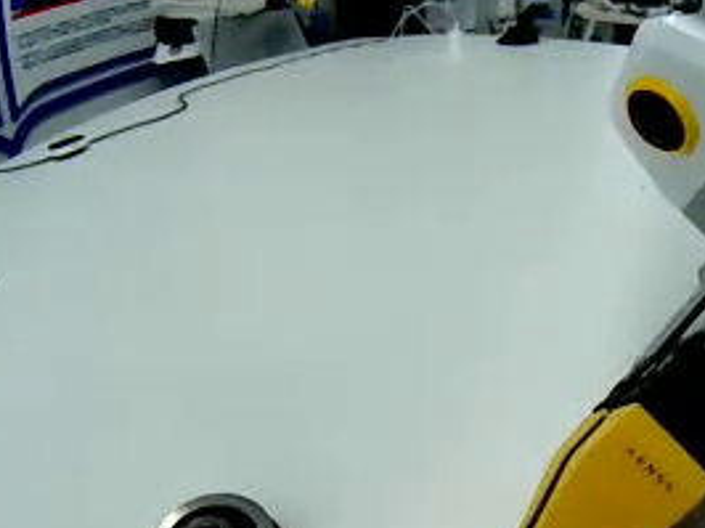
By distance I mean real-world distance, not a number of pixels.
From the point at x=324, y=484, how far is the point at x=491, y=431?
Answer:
6.3 centimeters
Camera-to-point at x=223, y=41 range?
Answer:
147.1 centimeters
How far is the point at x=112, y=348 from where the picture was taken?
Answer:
27.9 centimeters
